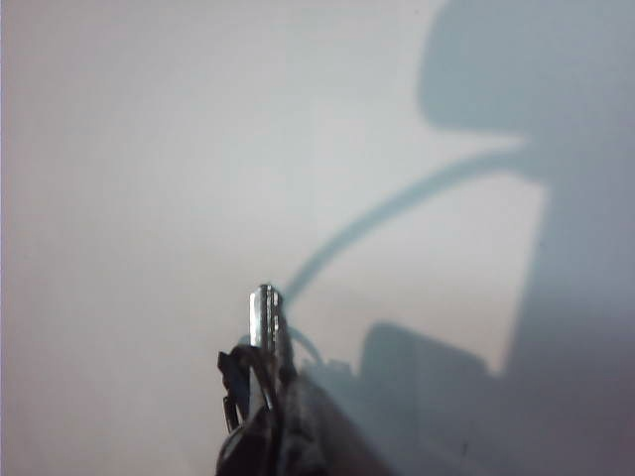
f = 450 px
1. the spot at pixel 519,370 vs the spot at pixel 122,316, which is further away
The spot at pixel 122,316
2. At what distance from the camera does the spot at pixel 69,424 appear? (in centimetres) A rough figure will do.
~21cm
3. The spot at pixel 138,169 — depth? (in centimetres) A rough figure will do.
~16cm
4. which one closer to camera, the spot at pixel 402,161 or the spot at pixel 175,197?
The spot at pixel 402,161
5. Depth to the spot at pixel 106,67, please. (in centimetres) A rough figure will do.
~17cm
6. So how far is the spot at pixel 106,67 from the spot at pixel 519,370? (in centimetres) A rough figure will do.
~17cm
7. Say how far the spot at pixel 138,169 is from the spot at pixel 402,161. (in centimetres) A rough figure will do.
~10cm
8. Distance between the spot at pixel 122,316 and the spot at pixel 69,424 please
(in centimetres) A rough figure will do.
~8cm
